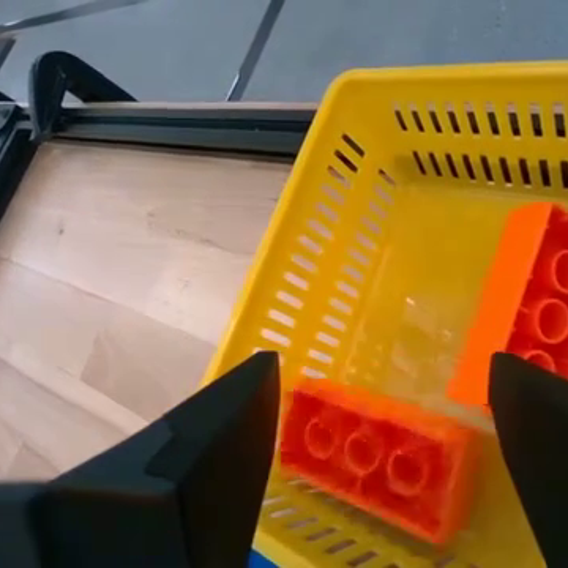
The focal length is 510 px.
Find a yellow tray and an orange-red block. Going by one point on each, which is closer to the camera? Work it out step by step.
Yellow tray: at (444, 144), depth ≈ 18.6 cm
Orange-red block: at (377, 450), depth ≈ 14.9 cm
Compare the depths: 14.9 < 18.6
Closer to the camera: orange-red block
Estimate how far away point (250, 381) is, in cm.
8.6
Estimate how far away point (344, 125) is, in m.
0.185
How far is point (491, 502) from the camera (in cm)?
16.1
